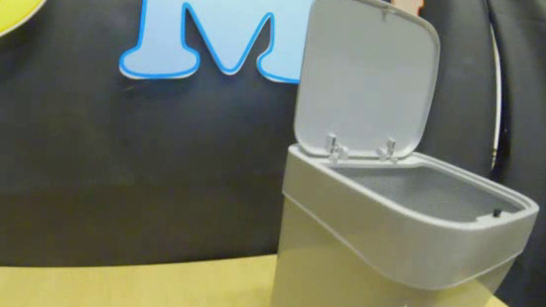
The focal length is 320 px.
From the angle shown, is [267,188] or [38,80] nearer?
[38,80]

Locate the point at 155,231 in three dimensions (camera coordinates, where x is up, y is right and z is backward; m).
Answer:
(-0.160, -0.212, -0.531)

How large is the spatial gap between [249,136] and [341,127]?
20.6 centimetres

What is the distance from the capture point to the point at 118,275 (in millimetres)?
472

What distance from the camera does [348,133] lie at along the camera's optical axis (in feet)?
1.185

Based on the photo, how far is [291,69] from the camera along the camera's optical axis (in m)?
0.519

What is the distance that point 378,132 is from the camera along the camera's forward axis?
37.7 cm

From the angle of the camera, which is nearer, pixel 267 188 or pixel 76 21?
pixel 76 21

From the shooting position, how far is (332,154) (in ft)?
1.162

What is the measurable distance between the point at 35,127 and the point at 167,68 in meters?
0.238

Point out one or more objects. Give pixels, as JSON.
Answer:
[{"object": "garbage bin", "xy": [380, 284]}]

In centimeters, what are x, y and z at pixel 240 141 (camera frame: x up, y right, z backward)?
(2.3, -5.2, -52.3)

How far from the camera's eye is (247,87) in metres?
0.499

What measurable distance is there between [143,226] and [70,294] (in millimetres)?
193

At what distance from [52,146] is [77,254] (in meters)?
0.239

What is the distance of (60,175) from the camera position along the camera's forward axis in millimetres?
435

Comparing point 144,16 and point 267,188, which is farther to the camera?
point 267,188

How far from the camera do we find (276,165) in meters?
0.552
